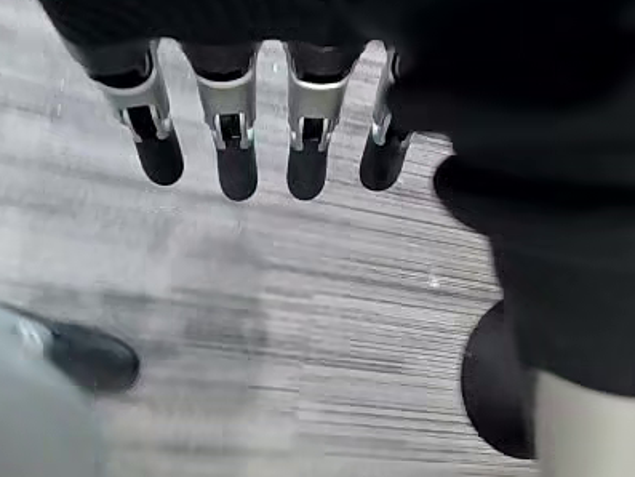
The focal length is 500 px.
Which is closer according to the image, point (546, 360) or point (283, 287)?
point (546, 360)

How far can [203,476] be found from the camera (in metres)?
0.546

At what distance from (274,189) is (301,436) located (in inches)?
11.60

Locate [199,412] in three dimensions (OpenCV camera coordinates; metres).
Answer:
(-0.134, 0.198, 0.549)

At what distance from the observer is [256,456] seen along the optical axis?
0.568 metres

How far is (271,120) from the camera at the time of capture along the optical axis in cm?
59.3

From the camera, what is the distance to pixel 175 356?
542 millimetres

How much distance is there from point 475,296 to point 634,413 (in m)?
0.633

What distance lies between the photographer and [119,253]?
525 mm

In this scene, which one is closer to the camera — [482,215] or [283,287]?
[482,215]

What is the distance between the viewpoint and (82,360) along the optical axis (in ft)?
1.604

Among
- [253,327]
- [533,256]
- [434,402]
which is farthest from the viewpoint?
[434,402]

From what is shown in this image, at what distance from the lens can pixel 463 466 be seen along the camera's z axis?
658mm

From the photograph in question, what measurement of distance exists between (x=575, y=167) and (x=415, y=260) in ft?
1.971

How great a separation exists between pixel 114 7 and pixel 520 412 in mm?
731

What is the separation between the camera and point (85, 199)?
51.5 centimetres

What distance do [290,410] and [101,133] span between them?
381mm

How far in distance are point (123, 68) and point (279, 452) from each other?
55.1 cm

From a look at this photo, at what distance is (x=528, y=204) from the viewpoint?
0.065 m

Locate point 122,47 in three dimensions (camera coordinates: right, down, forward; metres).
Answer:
(-0.036, -0.035, 0.091)

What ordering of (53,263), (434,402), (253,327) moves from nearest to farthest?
(53,263) → (253,327) → (434,402)

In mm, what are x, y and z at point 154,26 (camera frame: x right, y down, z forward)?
(-26, -34, 79)

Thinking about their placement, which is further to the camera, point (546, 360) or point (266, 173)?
point (266, 173)
